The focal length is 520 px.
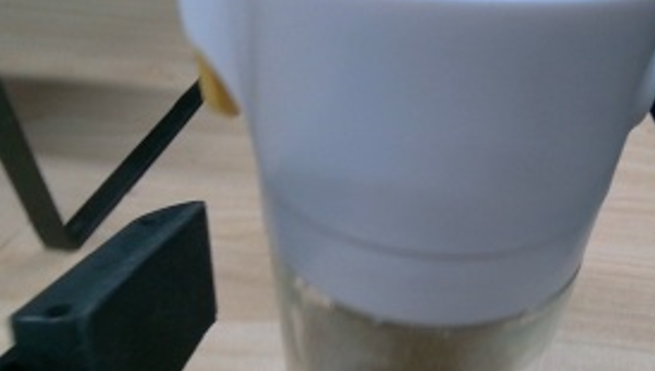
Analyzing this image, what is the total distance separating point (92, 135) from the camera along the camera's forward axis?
260 millimetres

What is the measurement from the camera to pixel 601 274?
0.169m

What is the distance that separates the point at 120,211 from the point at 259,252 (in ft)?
0.203

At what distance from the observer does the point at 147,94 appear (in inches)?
11.47

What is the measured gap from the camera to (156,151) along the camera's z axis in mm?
247

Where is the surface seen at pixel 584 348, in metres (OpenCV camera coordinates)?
(0.077, 0.049, 0.147)

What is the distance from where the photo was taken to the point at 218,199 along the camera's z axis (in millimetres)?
220

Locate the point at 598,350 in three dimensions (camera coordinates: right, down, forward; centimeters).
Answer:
(8.1, 4.9, 14.6)

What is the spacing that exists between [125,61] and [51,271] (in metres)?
0.168

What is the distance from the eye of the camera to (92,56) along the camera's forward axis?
1.084 feet

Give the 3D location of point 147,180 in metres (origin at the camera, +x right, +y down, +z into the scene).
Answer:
(-0.076, -0.002, 0.232)

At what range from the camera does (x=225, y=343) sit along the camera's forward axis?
0.544 feet

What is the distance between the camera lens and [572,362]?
14.4 cm

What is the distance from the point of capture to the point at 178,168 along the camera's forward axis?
0.780 feet

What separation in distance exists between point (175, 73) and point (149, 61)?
0.025 m
